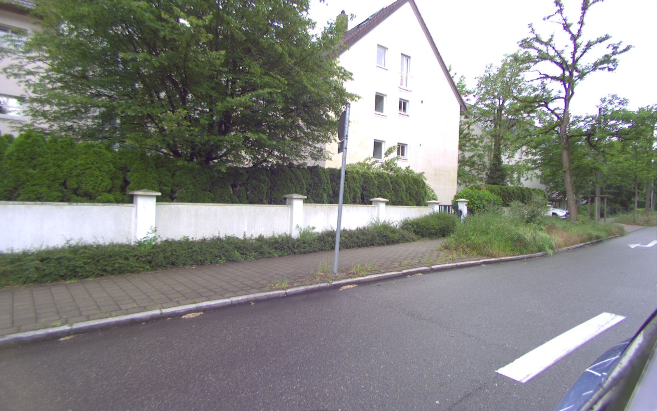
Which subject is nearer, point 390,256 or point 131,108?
point 131,108

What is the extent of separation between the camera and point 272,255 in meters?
8.19

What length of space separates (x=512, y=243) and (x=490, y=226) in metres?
0.77

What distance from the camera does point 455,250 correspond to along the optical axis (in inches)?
365

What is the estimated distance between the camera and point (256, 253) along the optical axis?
8.00m

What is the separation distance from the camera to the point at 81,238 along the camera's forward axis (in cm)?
630

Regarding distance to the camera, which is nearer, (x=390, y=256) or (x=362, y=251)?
(x=390, y=256)

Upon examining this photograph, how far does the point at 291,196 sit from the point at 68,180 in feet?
16.4

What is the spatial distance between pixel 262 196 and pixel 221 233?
61.7 inches

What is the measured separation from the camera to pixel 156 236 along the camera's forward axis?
7.32 meters

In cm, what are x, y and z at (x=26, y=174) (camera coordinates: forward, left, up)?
(606, 531, 47)

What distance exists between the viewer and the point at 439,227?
43.3ft

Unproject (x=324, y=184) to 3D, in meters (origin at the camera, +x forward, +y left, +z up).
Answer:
(11.08, 0.00, 0.54)

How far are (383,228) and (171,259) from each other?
6845 mm

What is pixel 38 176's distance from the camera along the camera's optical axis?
616cm

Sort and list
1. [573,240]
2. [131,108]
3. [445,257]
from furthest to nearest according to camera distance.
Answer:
[573,240] > [445,257] > [131,108]

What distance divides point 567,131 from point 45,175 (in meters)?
20.5

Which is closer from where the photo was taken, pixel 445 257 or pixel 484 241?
pixel 445 257

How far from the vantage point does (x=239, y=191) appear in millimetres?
9035

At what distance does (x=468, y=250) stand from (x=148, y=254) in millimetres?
7885

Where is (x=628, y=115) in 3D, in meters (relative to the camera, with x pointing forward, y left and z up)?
(15.18, -13.60, 3.68)

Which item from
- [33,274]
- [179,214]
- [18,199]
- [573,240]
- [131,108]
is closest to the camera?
[33,274]

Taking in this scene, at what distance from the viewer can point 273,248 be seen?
8.52 meters
